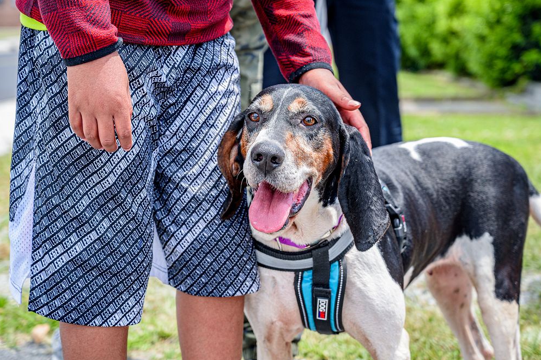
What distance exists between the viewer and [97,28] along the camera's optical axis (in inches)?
65.7

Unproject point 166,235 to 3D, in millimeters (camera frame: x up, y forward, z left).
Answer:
(-201, 2154, 375)

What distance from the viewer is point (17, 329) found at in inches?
140

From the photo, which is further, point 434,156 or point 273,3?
point 434,156

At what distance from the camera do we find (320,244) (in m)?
2.38

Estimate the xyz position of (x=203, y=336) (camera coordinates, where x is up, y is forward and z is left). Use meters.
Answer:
(-0.57, 2.19, 0.25)

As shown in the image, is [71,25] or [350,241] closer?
[71,25]

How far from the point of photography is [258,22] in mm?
3420

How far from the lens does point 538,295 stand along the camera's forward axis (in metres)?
3.97

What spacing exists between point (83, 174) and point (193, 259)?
1.64 ft

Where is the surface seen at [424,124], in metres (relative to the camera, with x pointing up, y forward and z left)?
(0.93, 10.03, -2.58)

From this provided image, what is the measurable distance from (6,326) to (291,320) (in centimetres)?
202

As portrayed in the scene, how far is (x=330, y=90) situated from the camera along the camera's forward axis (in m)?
2.42

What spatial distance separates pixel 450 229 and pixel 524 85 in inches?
452

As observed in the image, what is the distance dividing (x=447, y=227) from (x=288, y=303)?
93 centimetres

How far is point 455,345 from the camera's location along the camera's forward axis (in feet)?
11.2

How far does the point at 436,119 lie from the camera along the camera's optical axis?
10577mm

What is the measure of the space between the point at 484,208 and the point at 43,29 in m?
2.09

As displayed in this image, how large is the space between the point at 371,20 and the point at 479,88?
1268cm

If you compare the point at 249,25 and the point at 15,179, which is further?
the point at 249,25

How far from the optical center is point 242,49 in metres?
3.40

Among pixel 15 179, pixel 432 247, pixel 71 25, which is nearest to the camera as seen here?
pixel 71 25

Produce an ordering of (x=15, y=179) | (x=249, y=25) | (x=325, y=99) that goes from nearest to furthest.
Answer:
(x=15, y=179), (x=325, y=99), (x=249, y=25)
